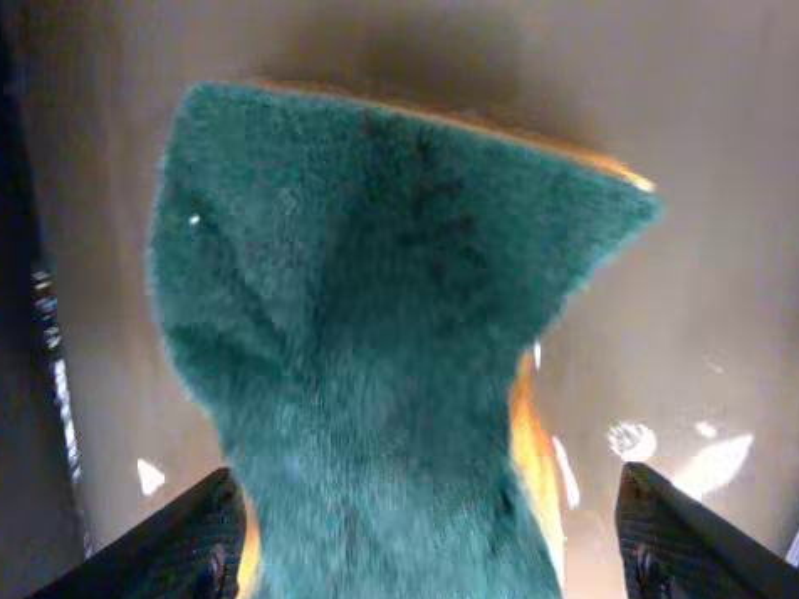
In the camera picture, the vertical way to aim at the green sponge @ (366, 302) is up.
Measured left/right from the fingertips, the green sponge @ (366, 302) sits 0.9 cm left.
